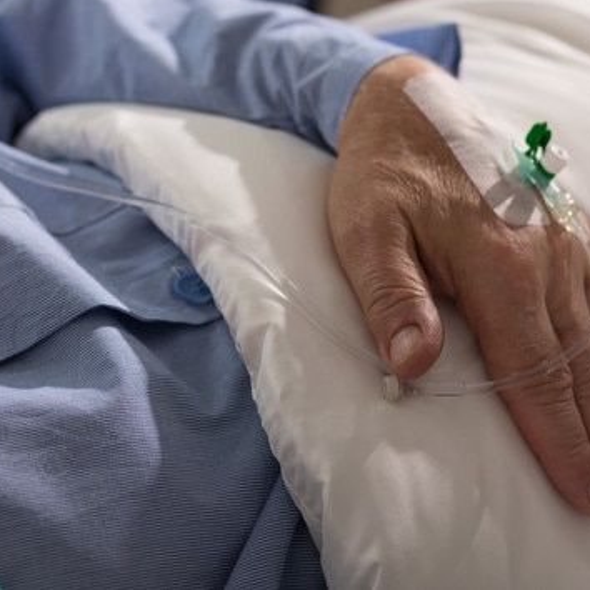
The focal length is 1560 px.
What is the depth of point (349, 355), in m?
0.483
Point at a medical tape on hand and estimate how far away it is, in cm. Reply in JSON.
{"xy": [477, 147], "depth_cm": 52.2}
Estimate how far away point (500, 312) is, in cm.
49.2
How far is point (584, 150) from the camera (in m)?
0.547
